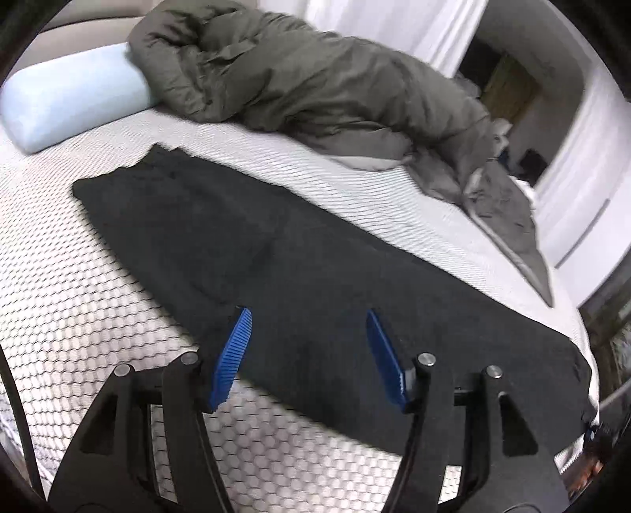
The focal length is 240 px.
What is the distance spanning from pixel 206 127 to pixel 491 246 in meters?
0.769

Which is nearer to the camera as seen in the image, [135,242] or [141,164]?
[135,242]

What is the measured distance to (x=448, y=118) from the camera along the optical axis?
1.776ft

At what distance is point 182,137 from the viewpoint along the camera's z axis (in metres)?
0.379

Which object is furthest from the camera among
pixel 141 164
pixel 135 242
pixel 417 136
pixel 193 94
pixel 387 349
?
pixel 417 136

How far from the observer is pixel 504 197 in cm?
68.0

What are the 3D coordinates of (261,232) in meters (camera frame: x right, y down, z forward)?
(-0.047, -0.023, 0.239)

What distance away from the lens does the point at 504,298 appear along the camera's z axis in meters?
0.404

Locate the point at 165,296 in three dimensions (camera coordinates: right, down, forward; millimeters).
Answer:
(-111, 31, 162)

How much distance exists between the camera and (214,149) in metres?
0.386

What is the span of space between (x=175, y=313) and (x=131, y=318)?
38 mm

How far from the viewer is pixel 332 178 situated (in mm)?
446

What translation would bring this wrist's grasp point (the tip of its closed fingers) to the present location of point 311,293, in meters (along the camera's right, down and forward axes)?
(0.002, 0.000, 0.089)

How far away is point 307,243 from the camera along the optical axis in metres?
0.258

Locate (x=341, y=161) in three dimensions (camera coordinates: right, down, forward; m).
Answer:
(0.069, -0.200, 0.494)

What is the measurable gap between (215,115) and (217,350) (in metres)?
0.495

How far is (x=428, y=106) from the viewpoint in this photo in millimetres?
540

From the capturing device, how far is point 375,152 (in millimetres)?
517

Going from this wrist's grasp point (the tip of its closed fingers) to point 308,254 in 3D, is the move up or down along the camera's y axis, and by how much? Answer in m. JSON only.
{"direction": "up", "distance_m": 0.036}

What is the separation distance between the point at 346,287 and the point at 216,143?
0.360m

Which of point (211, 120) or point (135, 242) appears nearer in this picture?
point (135, 242)

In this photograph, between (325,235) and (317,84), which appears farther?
(317,84)

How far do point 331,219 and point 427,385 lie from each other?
258mm

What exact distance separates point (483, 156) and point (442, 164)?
0.141 meters

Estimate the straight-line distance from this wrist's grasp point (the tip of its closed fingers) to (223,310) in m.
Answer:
0.078

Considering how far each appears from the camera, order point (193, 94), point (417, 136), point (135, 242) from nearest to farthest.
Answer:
point (135, 242) < point (193, 94) < point (417, 136)

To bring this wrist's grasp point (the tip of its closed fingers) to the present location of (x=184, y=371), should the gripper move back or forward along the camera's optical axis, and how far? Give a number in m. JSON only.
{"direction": "back", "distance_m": 0.066}
